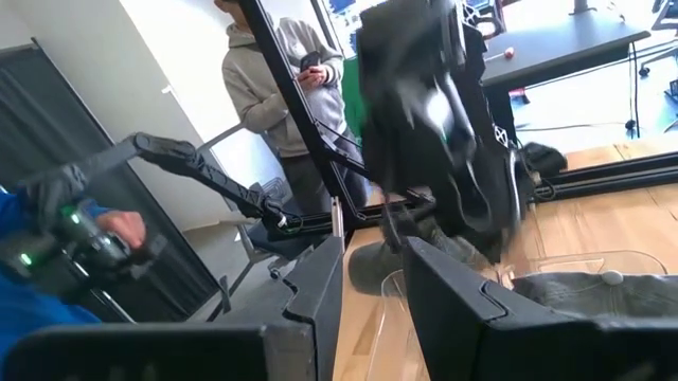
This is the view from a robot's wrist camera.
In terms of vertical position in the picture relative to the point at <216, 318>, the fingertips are further up.
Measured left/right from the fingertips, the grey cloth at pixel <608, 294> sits 23 cm to the right.
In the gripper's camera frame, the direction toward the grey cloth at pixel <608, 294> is down.
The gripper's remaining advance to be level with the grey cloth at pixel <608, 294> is 16 cm.
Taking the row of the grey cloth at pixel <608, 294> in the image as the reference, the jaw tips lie above it.
